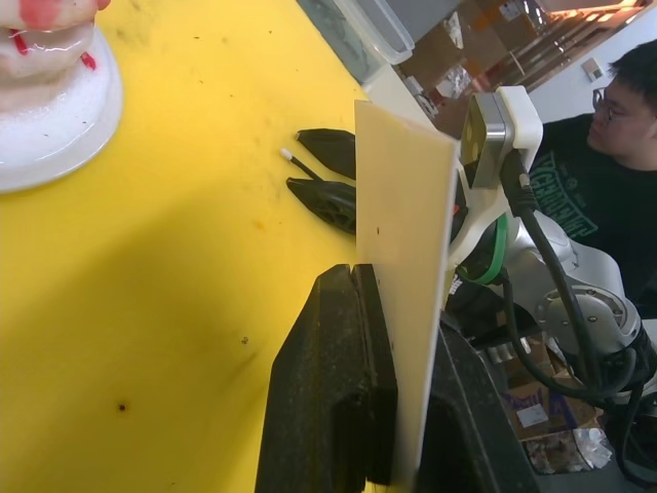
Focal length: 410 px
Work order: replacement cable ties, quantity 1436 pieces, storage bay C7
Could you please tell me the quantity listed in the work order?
1436 pieces
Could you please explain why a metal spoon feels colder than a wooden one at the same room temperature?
Metal conducts heat away from your hand faster than wood does, so it feels colder.
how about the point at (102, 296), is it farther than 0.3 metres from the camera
Nope.
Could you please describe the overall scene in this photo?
A dark gripper holds a thin, pale, flat piece upright over a yellow work surface, with part of a white round dish at the upper left. On the right there is a robot arm with black cables and a person wearing glasses and a dark shirt with green lettering. Cardboard boxes can be seen in the background.
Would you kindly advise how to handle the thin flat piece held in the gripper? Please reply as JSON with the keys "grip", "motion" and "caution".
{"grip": "hold it firmly by its flat faces without squeezing too hard", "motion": "move it slowly and keep it steady", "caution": "avoid bumping its edges against nearby objects"}
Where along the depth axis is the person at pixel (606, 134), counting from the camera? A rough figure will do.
0.82 metres.
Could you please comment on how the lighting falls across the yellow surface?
The yellow surface is fairly brightly lit, with a broad soft shadow across part of it.
